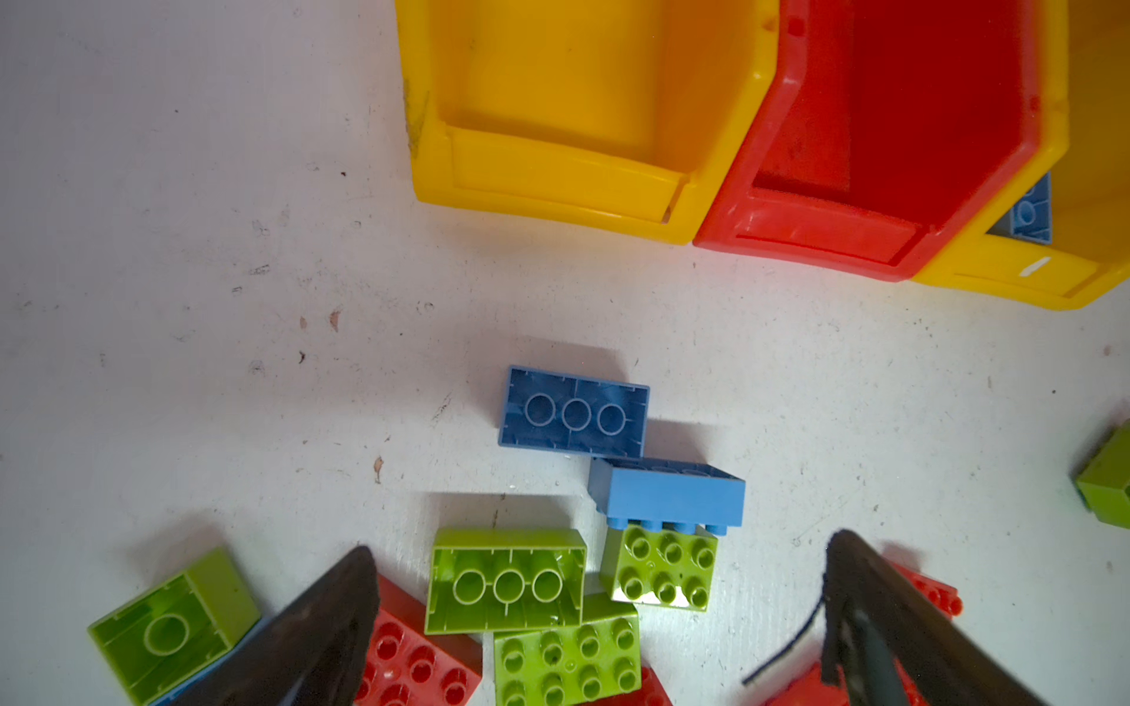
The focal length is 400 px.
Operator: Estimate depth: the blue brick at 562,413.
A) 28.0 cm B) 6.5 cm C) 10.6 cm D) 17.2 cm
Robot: D
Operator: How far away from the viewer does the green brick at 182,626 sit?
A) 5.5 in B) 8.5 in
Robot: A
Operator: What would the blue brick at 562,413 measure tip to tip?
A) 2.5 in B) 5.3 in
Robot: A
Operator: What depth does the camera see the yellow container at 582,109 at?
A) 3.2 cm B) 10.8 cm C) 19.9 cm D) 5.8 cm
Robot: C
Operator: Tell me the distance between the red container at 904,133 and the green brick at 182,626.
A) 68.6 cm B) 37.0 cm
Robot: B
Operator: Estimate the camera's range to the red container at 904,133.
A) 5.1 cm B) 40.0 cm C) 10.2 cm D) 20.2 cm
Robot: D
